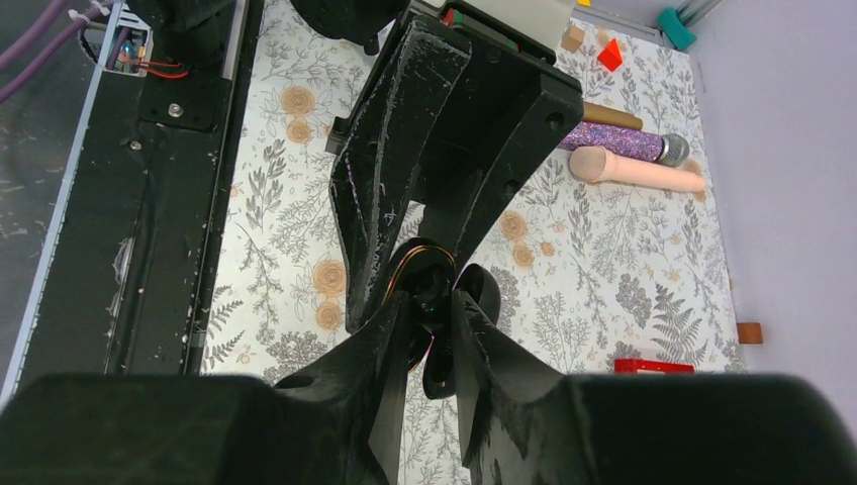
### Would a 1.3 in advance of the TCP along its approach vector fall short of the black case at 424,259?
No

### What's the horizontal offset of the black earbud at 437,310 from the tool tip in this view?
0.1 in right

